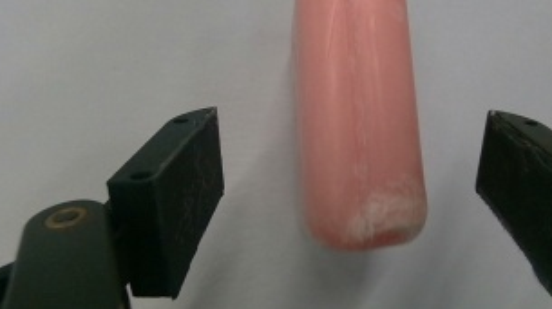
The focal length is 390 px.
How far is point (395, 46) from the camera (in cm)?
10.2
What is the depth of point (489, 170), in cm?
10.2
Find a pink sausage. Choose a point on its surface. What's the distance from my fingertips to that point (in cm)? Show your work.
Where the fingertips would meet: pixel (343, 127), depth ≈ 10.8 cm
Pink sausage: pixel (355, 98), depth ≈ 9.7 cm
Ahead = object depth - fingertip depth = 9.7 - 10.8 = -1.1 cm
Right of the fingertips ≈ 0.3 cm
Down from the fingertips ≈ -0.7 cm
Distance = √(ahead² + right² + down²) = √((-1.1)² + 0.3² + (-0.7)²) = 1.3 cm
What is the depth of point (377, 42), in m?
0.10
